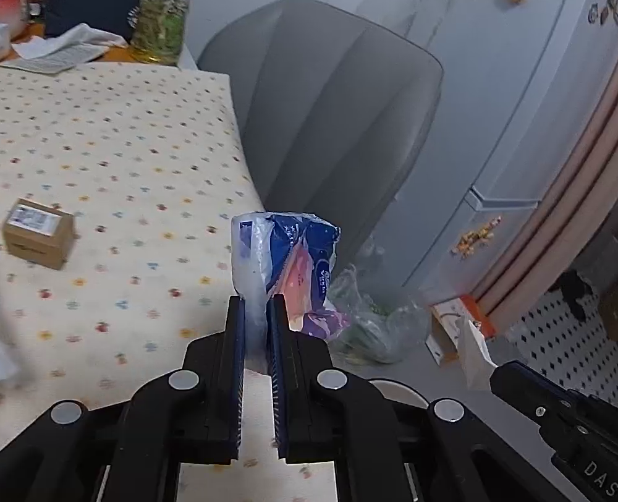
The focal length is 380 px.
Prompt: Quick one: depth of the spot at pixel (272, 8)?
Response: 63.7 cm

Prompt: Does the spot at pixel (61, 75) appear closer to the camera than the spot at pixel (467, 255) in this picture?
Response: Yes

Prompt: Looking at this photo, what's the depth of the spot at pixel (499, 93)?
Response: 83.8 cm

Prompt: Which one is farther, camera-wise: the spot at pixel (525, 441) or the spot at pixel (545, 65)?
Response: The spot at pixel (525, 441)

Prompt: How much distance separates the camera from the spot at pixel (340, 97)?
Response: 62.0 cm

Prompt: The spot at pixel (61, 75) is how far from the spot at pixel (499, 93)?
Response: 96.1 cm

